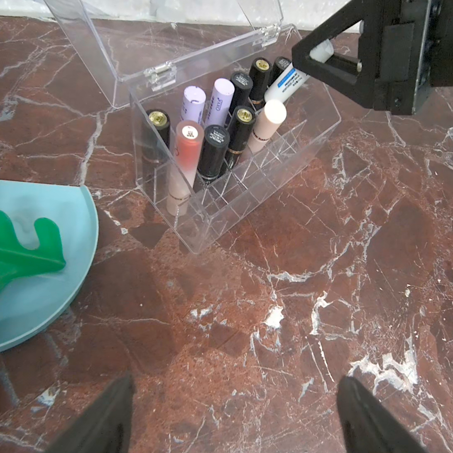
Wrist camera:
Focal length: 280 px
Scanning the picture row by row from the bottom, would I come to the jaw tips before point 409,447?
No
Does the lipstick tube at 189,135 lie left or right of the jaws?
Left
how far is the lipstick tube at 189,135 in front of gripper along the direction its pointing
12.9 centimetres
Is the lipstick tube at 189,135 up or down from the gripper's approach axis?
Up
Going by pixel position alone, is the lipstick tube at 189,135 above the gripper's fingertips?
Yes
